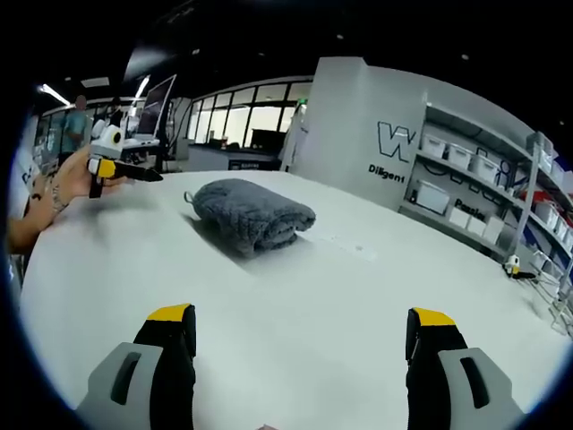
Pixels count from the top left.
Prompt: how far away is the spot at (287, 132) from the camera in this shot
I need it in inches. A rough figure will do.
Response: 95

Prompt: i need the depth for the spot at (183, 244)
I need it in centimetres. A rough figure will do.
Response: 25

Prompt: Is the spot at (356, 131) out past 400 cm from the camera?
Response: No.

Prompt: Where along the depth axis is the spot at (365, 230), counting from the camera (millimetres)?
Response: 476

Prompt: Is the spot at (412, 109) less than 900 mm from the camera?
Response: No.

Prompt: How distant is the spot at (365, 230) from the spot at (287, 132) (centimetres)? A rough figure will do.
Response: 234

